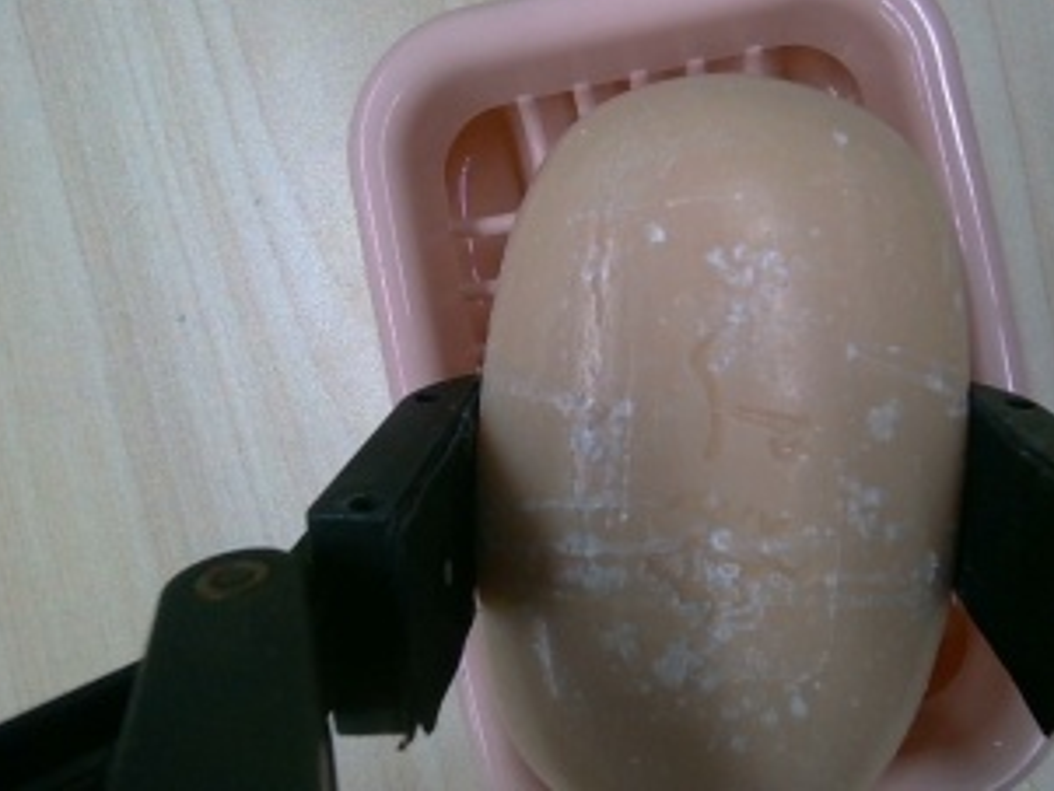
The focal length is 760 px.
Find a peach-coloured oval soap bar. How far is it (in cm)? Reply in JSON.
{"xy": [723, 439], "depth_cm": 7.2}
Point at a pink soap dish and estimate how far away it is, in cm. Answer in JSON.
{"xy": [821, 19], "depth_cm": 9.9}
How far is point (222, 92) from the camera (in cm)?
13.6
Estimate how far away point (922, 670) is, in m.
0.08
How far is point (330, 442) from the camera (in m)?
0.14
